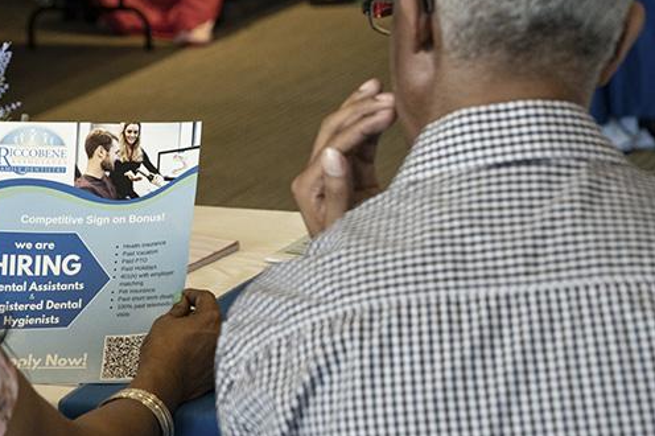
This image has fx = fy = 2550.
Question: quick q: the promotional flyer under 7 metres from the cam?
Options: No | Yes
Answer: Yes

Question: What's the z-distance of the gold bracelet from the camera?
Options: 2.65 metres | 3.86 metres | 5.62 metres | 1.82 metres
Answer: 2.65 metres

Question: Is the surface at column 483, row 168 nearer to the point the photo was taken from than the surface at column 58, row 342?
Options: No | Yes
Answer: Yes

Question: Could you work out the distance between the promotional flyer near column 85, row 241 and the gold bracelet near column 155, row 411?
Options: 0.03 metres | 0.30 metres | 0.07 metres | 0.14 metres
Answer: 0.30 metres

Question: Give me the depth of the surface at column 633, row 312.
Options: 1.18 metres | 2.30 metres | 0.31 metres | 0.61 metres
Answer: 2.30 metres

